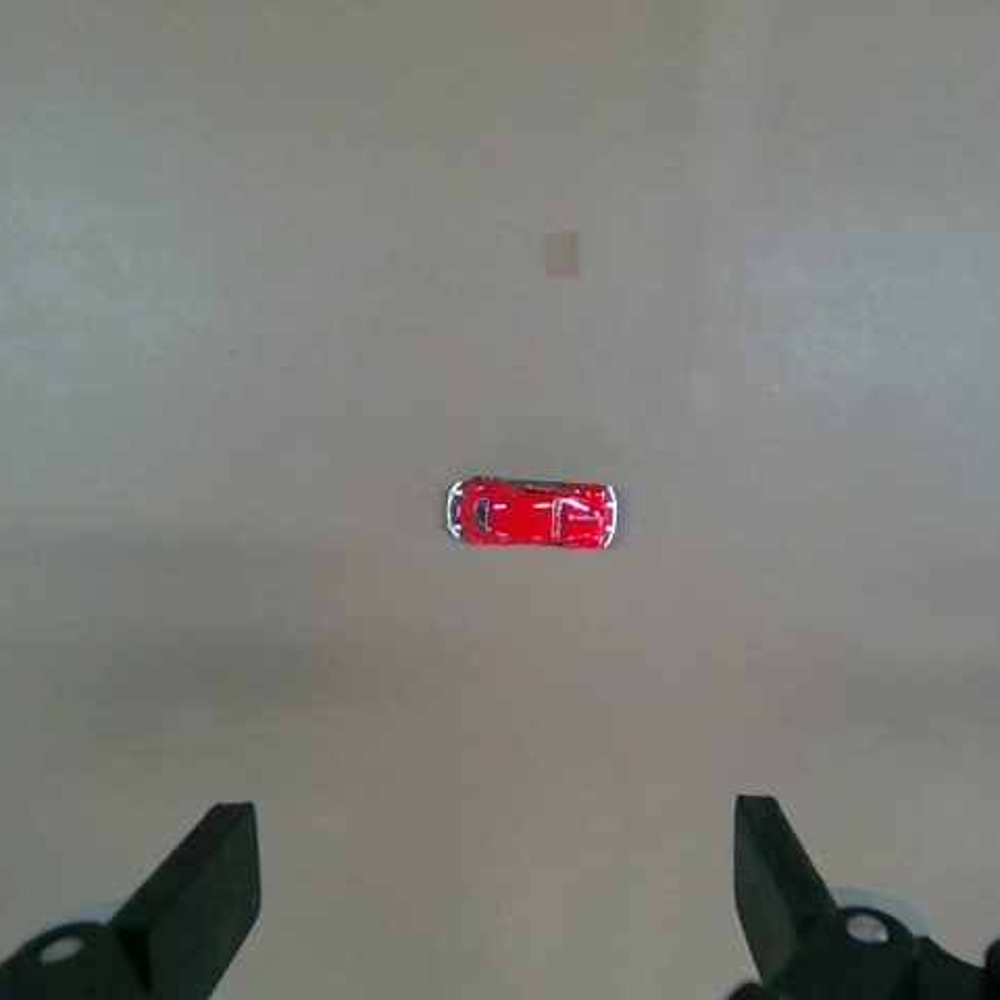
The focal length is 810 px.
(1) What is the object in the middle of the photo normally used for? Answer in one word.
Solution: Play
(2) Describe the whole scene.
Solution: A small red toy car with silvery bumpers is seen from above on a plain grayish-beige surface. A small, slightly darker tan rectangle is visible on the surface beyond it. Two dark gripper fingers reach in from the bottom corners, and the rest of the surface is mostly bare.
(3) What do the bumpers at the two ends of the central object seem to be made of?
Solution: Shiny, chrome-like material
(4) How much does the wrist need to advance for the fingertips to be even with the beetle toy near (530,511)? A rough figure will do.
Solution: Projected onto the approach axis, the distance from the fingertips to the beetle toy near (530,511) comes to 39 cm.
